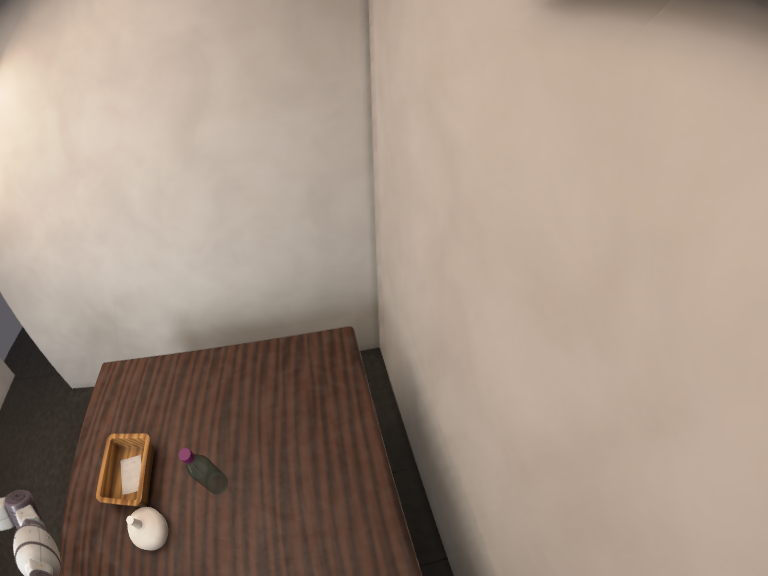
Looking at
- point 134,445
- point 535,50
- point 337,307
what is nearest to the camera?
point 535,50

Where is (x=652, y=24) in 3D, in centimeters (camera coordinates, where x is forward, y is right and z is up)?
(16.6, 22.9, 22.5)

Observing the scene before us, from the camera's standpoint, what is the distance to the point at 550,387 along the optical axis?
1.458 feet

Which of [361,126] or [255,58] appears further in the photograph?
[361,126]

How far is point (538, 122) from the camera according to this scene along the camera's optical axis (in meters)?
0.37

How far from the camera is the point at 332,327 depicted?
2.01 meters

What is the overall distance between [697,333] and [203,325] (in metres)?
2.04

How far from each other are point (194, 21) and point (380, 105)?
2.684 ft

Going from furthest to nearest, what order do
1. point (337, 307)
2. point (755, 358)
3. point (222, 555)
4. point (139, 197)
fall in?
point (337, 307)
point (139, 197)
point (222, 555)
point (755, 358)

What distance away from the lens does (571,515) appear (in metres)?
0.39

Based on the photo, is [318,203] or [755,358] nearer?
[755,358]

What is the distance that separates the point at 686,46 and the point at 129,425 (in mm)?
1531

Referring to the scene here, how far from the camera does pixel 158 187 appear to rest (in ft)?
4.09

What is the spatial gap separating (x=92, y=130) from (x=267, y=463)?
1493mm

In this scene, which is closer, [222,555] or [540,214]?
[540,214]

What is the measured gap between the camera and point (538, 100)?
35.8 centimetres

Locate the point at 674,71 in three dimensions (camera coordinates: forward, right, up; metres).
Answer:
(0.168, 0.237, 0.177)

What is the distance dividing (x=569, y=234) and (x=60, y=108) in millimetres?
1826

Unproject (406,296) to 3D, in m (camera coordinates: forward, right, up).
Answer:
(1.254, 0.082, -0.031)

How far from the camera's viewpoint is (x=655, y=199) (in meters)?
0.23

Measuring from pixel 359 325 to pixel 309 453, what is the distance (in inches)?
46.24

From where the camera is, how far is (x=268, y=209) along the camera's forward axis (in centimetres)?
146.3

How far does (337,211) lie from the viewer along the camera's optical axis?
1.56 m
